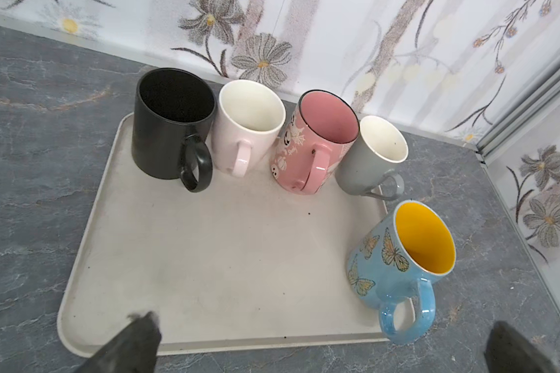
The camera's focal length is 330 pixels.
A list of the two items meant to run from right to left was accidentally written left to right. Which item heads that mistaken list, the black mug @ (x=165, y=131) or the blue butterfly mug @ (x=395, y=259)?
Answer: the black mug
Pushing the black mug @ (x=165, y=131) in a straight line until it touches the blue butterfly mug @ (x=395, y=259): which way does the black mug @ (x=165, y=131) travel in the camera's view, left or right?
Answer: right
